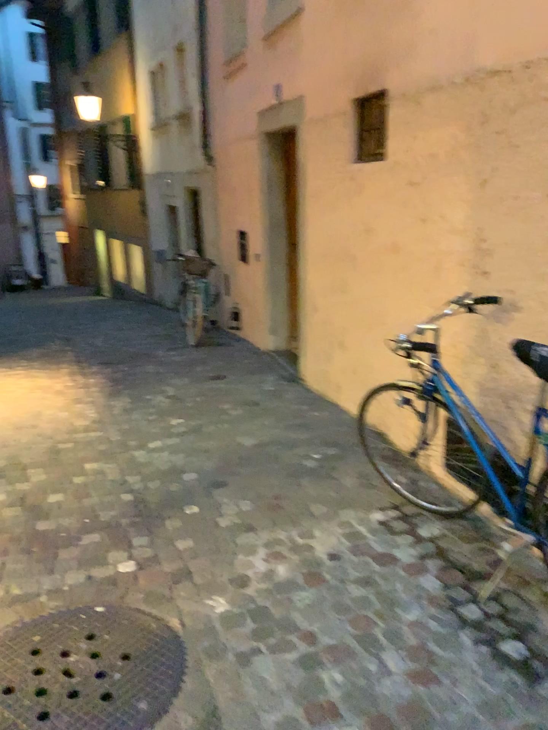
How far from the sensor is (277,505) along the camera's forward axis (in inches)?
115

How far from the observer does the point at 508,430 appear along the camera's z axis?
252cm

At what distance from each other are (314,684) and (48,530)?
1.50m

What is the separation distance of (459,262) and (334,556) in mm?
1436

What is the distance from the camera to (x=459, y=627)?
6.51 feet

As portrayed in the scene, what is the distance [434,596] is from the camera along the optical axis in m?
2.15

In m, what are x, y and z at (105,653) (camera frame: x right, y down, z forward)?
(-0.53, 0.95, 1.92)

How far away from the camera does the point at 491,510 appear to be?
8.85 feet

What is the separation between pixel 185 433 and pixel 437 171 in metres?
2.25

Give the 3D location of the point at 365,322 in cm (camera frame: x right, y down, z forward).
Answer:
(60, -23, 393)

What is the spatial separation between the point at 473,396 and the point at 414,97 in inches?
61.5

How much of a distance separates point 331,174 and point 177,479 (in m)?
2.44

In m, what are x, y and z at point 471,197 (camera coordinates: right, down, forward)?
(0.87, -0.70, 2.64)

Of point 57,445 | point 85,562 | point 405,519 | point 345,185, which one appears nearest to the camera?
point 85,562

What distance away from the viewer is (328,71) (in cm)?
414

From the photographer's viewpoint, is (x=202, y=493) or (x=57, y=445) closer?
(x=202, y=493)

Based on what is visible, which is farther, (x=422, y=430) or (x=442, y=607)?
(x=422, y=430)

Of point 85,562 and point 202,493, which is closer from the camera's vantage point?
point 85,562

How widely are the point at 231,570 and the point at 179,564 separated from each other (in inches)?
8.6

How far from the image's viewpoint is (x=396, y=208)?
3.37 meters

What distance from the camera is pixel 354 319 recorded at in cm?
412

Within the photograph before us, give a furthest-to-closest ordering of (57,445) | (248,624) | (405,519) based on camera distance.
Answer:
(57,445) > (405,519) > (248,624)

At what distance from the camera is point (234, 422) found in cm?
419
